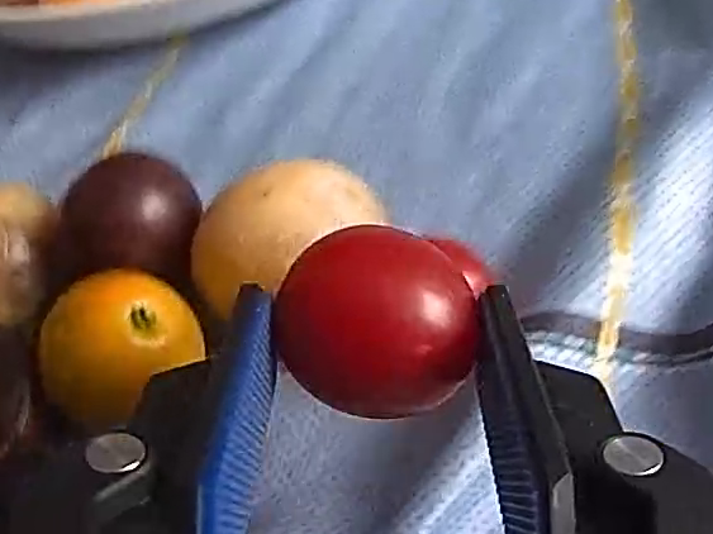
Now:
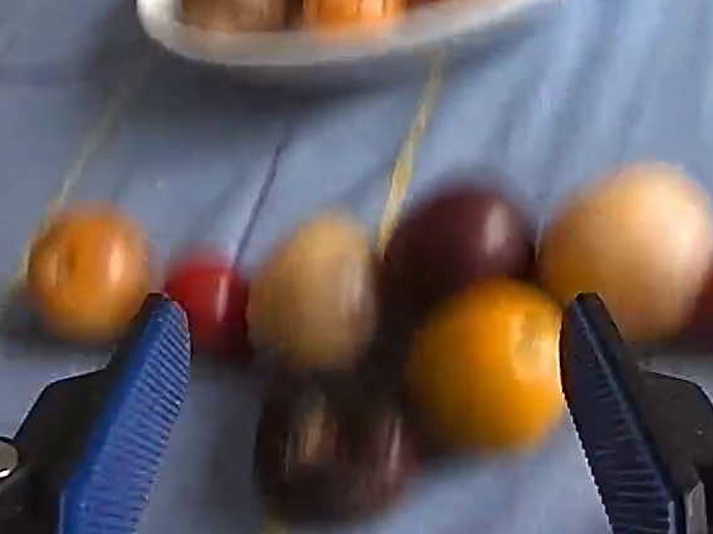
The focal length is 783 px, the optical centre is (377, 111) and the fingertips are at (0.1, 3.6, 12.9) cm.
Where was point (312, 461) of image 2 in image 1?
out of view
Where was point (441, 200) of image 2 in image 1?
[106, 168]
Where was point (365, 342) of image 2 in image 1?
[24, 309]
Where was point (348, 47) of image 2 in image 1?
[86, 15]
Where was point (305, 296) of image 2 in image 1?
out of view
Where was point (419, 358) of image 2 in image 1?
[47, 329]
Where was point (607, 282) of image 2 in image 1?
[243, 272]
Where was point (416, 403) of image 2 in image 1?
[41, 372]
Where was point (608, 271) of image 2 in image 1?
[244, 260]
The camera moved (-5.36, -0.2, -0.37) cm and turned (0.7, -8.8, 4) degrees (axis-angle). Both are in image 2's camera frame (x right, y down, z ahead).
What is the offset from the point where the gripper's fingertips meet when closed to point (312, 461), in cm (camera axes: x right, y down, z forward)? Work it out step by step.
Match in image 1: out of view, so can't triangulate
Depth ≈ 16.4 cm
Right of the camera ≈ -1.5 cm
Down from the camera ≈ 7.9 cm
Offset = (right, down, depth) - fingertips = (-1.5, 7.9, 16.4) - (0.1, 3.6, 12.9) = (-1.6, 4.3, 3.5) cm
Would the fingertips close on that exact spot? no
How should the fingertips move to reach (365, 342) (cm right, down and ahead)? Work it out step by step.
Match in image 1: (24, 309)
Lens distortion: too large to triangulate
Depth ≈ 19.0 cm
Right of the camera ≈ -0.3 cm
Down from the camera ≈ 5.8 cm
Offset = (right, down, depth) - fingertips = (-0.3, 5.8, 19.0) - (0.1, 3.6, 12.9) = (-0.4, 2.2, 6.1) cm
Would the fingertips close on that exact spot? no
